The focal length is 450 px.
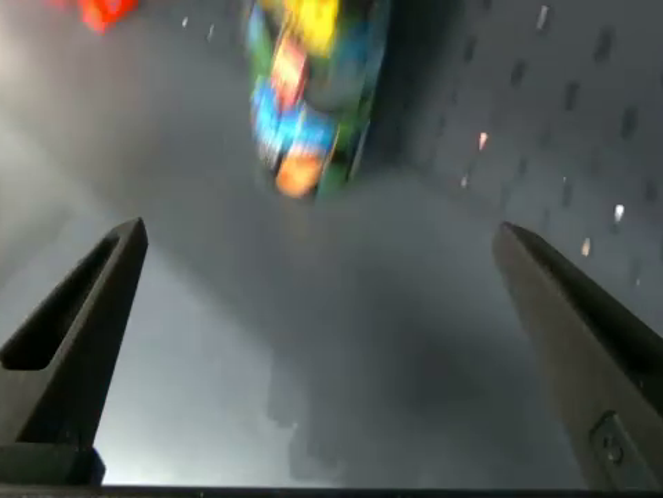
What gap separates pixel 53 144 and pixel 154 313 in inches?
6.39

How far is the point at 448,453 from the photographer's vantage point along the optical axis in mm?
228

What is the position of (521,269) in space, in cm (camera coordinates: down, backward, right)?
(0.5, -11.4, 4.6)

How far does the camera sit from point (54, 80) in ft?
1.128

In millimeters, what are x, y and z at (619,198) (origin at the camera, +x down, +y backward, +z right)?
(-25, -231, 139)

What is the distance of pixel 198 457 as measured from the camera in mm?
221

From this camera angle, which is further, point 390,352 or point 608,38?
point 390,352

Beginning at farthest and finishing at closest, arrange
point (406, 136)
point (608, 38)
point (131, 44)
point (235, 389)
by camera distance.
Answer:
point (131, 44)
point (406, 136)
point (235, 389)
point (608, 38)

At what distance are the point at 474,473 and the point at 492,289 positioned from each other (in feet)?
0.329

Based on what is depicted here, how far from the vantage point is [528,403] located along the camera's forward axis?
0.241 meters

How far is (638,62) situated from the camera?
19.2cm

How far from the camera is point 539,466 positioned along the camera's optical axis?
0.744ft

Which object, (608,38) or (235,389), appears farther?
(235,389)

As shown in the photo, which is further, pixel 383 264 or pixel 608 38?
pixel 383 264

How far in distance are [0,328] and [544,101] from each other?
0.319 metres

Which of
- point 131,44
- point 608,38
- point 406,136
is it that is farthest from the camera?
point 131,44

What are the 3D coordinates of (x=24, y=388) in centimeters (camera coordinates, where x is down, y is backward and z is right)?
(2.3, -6.8, -5.0)

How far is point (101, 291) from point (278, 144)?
186 millimetres

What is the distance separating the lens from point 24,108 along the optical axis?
1.079 ft

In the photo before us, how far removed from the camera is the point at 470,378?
9.68 inches

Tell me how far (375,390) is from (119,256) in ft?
0.572

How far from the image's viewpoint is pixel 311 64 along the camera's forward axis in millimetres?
216

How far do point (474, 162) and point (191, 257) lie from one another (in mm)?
180
